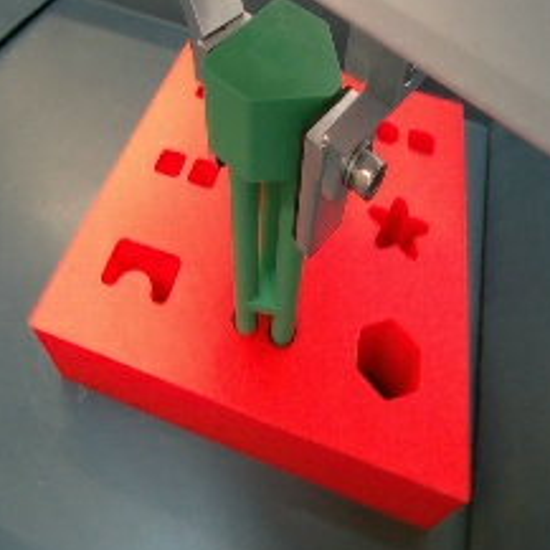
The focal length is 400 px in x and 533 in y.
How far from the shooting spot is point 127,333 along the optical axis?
0.206m

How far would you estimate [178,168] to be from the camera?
0.905ft

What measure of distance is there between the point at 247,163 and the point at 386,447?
0.406 feet

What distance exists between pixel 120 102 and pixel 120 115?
0.015 m

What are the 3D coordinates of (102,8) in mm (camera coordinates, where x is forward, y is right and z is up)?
(442, -201, 233)

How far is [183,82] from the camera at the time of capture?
30.4 cm

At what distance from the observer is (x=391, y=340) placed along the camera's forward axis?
0.229 meters

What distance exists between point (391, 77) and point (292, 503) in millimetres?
182

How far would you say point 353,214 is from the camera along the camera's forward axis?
9.97 inches

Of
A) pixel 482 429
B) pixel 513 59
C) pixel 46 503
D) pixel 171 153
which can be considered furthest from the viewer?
pixel 171 153

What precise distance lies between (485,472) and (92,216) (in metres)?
0.254

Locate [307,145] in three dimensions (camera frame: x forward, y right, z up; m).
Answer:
(0.107, 0.009, 0.026)

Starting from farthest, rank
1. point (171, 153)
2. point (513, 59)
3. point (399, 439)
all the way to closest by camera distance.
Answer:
point (171, 153) → point (399, 439) → point (513, 59)

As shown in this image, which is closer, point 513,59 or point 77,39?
point 513,59

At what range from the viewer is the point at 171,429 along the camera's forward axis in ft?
0.771

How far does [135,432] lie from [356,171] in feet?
0.618

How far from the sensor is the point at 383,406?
0.650ft

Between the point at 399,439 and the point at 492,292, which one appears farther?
the point at 492,292

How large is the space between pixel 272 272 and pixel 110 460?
0.127 meters

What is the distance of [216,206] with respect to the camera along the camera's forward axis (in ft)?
0.818

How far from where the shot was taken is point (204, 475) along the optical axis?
225mm

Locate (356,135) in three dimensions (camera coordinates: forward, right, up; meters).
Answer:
(0.104, 0.021, 0.028)

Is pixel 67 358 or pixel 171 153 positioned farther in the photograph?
pixel 171 153
